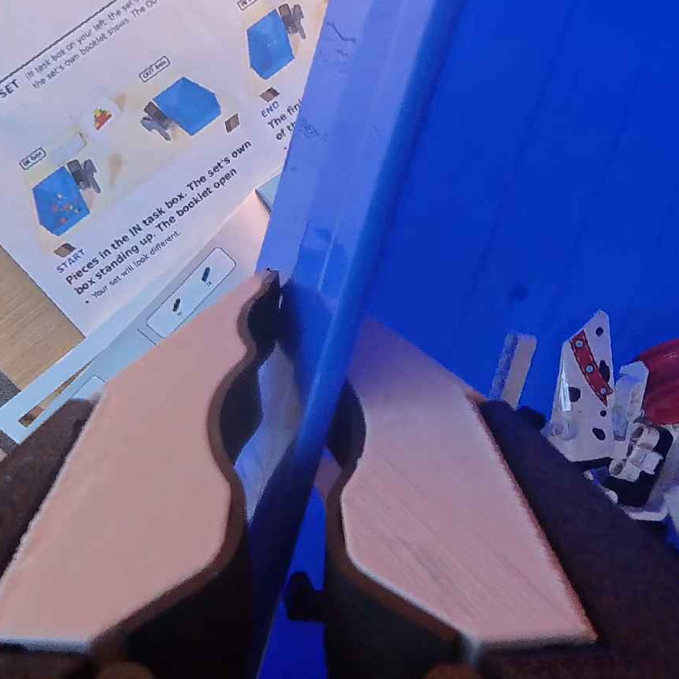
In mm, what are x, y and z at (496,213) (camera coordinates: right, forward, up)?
(49, 207, 41)

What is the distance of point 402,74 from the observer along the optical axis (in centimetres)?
9.8

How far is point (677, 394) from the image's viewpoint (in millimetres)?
232

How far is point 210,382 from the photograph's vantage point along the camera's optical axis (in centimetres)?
9.8

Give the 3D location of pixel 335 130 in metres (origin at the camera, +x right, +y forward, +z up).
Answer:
(-0.002, 0.122, 0.040)

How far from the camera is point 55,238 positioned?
303 millimetres

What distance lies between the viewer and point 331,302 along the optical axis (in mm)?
101

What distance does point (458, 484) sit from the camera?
0.273 feet

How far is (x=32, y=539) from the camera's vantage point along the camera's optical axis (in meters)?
0.07

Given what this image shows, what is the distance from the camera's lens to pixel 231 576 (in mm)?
70

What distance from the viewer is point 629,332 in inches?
9.44

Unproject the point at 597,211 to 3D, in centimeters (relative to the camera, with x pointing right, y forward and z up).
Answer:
(8.6, 22.0, 4.3)
